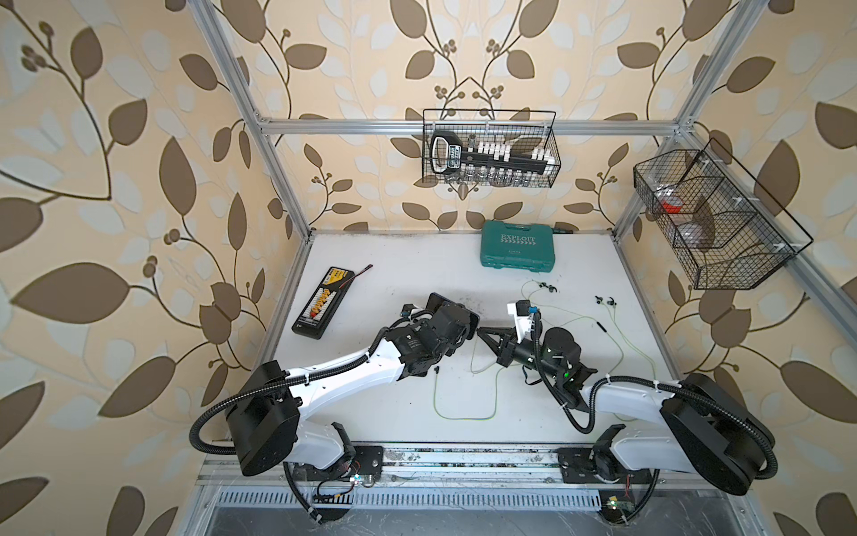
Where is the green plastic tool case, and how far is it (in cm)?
(532, 248), 112.7 cm
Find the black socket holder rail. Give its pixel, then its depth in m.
(481, 161), 0.848 m
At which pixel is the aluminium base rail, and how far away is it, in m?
(576, 475), 0.737 m
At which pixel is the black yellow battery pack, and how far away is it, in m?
(315, 318), 0.957 m
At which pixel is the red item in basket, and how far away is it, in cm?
(672, 204), 82.2 cm
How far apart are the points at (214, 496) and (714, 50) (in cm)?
155.2
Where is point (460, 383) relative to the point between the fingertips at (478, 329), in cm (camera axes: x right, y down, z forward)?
-3.8, 16.0, 7.8
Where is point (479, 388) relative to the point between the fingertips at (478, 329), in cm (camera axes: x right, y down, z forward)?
1.0, 17.1, 7.2
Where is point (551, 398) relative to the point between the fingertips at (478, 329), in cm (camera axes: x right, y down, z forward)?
12.9, 10.7, -14.8
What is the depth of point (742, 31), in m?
0.748
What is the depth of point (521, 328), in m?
0.733
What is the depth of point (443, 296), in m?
0.839
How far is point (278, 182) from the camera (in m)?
1.075
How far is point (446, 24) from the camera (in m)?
0.765
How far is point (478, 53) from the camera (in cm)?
81.0
